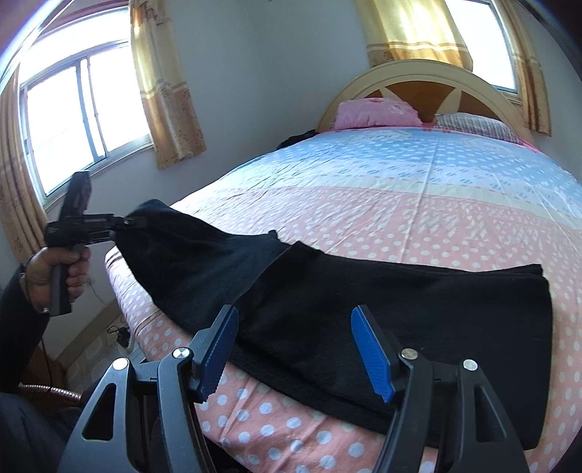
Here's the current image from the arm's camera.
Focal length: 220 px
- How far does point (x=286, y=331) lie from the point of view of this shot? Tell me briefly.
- Depth: 178 mm.
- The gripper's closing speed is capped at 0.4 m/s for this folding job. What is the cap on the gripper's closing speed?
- The closing speed is capped at 0.4 m/s.
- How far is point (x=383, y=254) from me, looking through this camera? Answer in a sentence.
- I'd estimate 246 mm.
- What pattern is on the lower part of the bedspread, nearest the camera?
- Pale dots on a pink background
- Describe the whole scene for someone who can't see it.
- This is a bedroom with grey walls, bright windows and patterned curtains. Dark fabric is spread over a pink and blue bedspread, with pillows against a rounded wooden headboard. Blue-tipped gripper fingers show at the bottom, and on the left a person's hand holds a black device near one end of the fabric.
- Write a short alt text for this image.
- A gripper with blue-tipped fingers faces a bed with dark clothing laid across it, while a hand at the left holds another gripping device.
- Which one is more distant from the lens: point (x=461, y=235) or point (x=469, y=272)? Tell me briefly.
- Looks like point (x=461, y=235).
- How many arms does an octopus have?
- An octopus has eight arms.
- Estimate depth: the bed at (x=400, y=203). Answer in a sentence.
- The depth is 338 mm.
